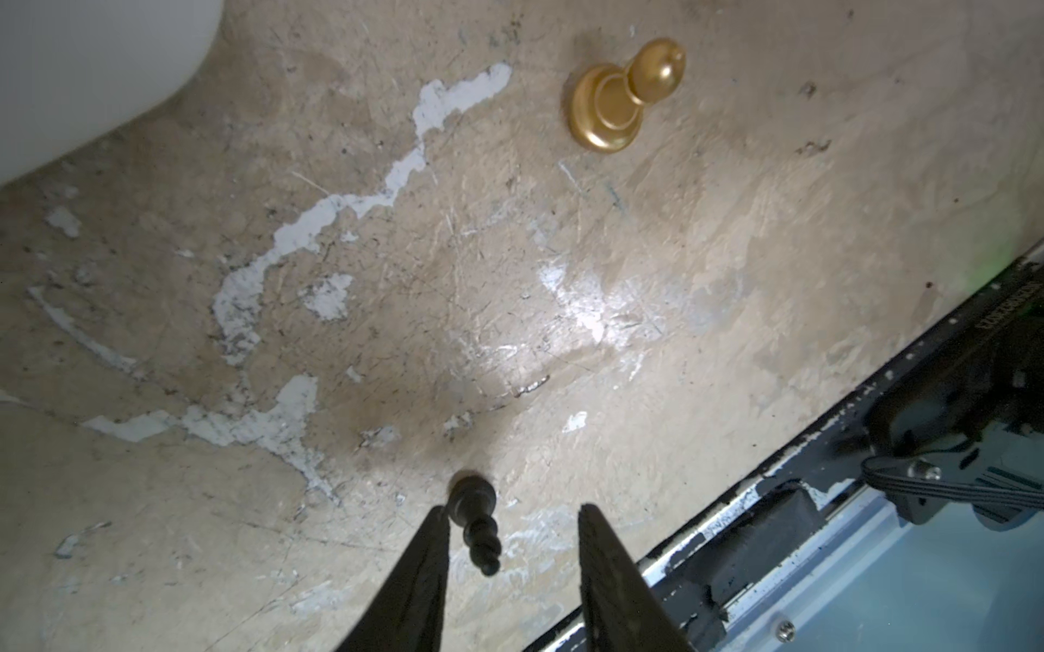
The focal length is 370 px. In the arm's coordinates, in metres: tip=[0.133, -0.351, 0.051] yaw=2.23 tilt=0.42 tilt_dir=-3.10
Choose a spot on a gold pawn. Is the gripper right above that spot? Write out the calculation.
Gold pawn: pixel (616, 99)
Spot straight below the gripper: (489, 451)
Offset right in the image ~ 0.039 m
Offset up in the image ~ 0.110 m
Image right, in the arm's axes = (cos(yaw), sin(yaw)) = (cos(2.23), sin(2.23)) = (-0.612, 0.790)
Image up, in the arm's axes = (-sin(yaw), cos(yaw)) = (-0.790, -0.612)
Move = offset right * image right + offset up * image up = 0.039 * (-0.612, 0.790) + 0.110 * (-0.790, -0.612) = (-0.111, -0.037) m
Goal = tip + move = (0.133, -0.351) + (-0.111, -0.037) = (0.022, -0.388) m
Length of the move = sqrt((-0.111)**2 + (-0.037)**2) = 0.117 m
Lined up (within 0.02 m)? 0.117 >= 0.02, so no
